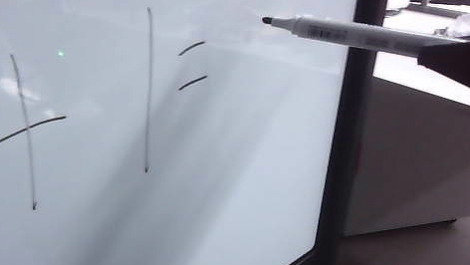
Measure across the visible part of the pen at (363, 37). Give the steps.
True size ≈ 1.5 cm
Endpoints: (362, 48), (365, 24)
Size in the image = √((365 - 362)² + (48 - 24)²) = 24 px
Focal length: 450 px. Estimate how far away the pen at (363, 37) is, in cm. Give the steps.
Depth = focal length × true size / size in the image = 450 × 1.5 / 24 = 28.1 cm
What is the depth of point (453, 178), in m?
1.528
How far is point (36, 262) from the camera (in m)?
0.332
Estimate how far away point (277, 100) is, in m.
0.446
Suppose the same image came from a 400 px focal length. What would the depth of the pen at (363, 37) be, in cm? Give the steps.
Depth = focal length × true size / size in the image = 400 × 1.5 / 24 = 25.0 cm
